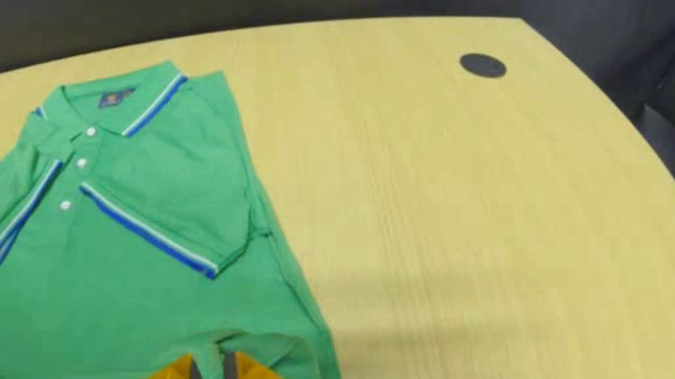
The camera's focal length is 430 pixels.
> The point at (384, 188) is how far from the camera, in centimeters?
Approx. 32.1 centimeters
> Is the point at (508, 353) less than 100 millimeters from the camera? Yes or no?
No
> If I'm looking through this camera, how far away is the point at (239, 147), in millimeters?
Approx. 340 millimeters
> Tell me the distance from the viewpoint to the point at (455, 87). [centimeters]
Approx. 41.6 centimeters
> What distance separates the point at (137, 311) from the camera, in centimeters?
Approx. 24.0 centimeters
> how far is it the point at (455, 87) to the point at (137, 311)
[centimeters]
Approx. 37.0 centimeters
